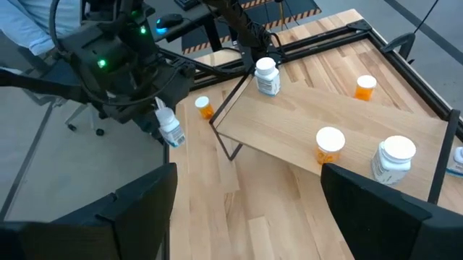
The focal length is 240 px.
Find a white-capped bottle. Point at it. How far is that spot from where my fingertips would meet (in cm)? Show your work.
Where the fingertips would meet: pixel (252, 170), depth ≈ 10.9 cm
White-capped bottle: pixel (171, 131), depth ≈ 48.2 cm
Forward = object depth − fingertip depth = 48.2 − 10.9 = 37.3 cm
Right of the fingertips ≈ -13.1 cm
Down from the fingertips ≈ -1.8 cm
Distance = √(forward² + right² + down²) = √(37.3² + (-13.1)² + (-1.8)²) = 39.6 cm
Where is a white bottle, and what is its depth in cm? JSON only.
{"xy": [391, 162], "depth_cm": 34.5}
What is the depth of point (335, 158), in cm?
40.3
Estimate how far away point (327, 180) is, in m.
0.102
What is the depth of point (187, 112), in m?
0.808
